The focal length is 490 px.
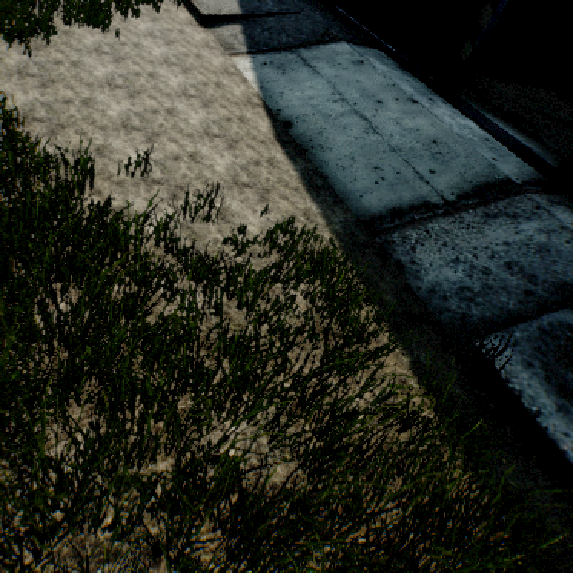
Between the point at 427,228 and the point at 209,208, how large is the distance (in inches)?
102

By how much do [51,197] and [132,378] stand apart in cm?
182

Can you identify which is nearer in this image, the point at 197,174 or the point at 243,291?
the point at 243,291

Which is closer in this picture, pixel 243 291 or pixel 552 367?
pixel 243 291

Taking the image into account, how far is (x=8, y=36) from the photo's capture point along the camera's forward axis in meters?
5.65

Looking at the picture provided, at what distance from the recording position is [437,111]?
7.31 m

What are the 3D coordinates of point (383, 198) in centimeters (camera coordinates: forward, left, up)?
(580, -114, 107)

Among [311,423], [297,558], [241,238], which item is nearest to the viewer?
[297,558]

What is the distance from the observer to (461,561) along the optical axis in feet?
10.0

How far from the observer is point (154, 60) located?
6.69m

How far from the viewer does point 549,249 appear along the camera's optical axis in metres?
5.47

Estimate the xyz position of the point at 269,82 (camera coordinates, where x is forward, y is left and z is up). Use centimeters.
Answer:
(740, 27, 327)

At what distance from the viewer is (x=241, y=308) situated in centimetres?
383

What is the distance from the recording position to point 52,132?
15.2ft

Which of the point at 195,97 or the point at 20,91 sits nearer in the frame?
the point at 20,91

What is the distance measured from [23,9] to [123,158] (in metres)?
3.31

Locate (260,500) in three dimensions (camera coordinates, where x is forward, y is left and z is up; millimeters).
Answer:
(2625, 137, -1032)

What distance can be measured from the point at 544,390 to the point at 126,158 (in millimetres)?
4269

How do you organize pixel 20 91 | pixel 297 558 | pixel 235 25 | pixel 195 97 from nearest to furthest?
pixel 297 558, pixel 20 91, pixel 195 97, pixel 235 25

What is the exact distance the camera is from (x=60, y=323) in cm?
297

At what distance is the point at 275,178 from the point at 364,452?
330 centimetres

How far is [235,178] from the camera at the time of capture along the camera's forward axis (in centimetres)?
523

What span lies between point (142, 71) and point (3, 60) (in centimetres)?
171
